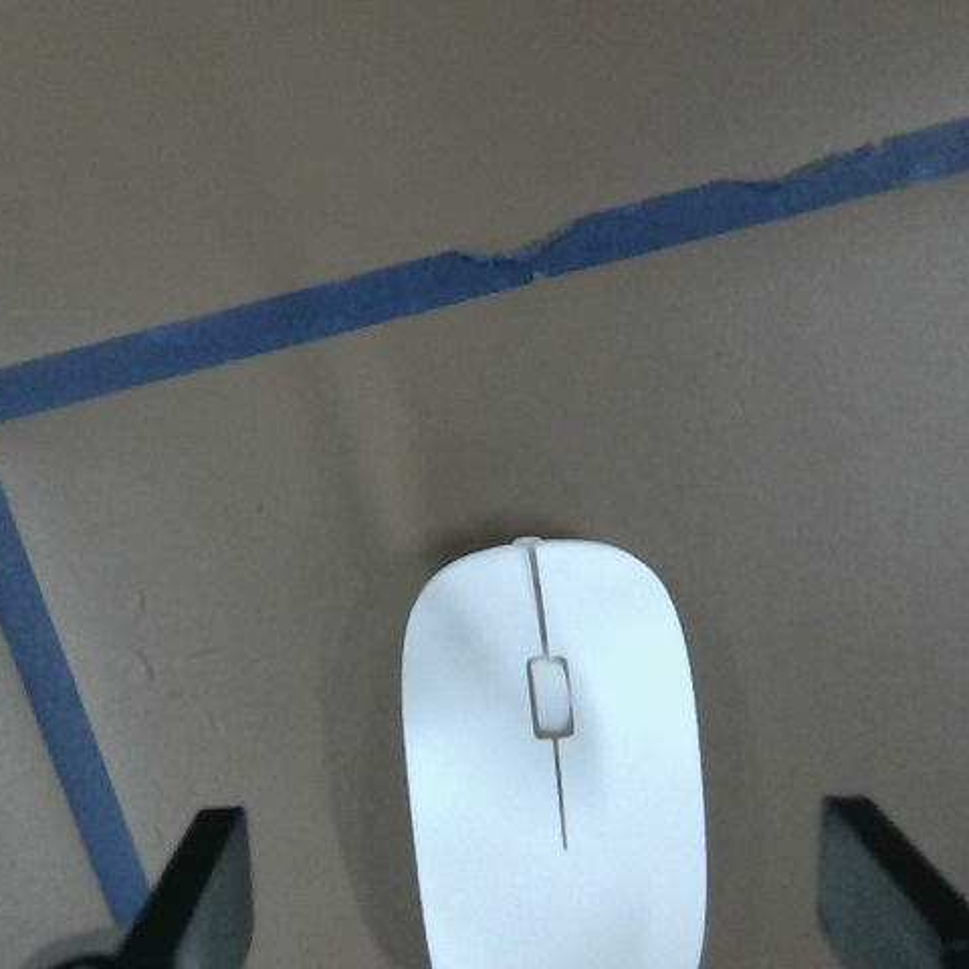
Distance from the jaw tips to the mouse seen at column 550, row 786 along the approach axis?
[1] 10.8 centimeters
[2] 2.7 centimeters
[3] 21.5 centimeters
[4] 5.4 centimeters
2
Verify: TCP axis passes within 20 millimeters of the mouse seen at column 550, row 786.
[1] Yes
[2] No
1
